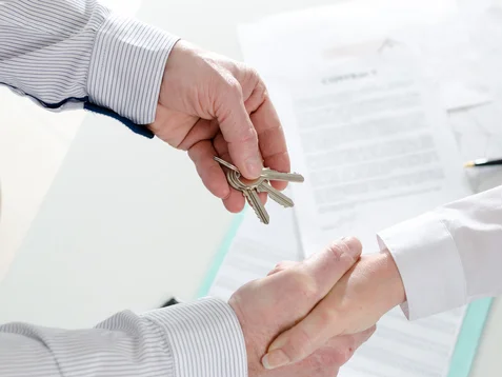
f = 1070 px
- Jaw opening for the white shirt cuff at (128, 67)?
A) 23.3 cm
B) 3.5 cm
C) 6.5 cm
D) 12.3 cm
- C
- The set of keys — depth?
A) 95.8 cm
B) 138.8 cm
C) 66.2 cm
- A
- Roughly how long would you say the key at (248, 195) is?
A) 2.8 cm
B) 5.9 cm
C) 1.3 cm
D) 12.6 cm
- B
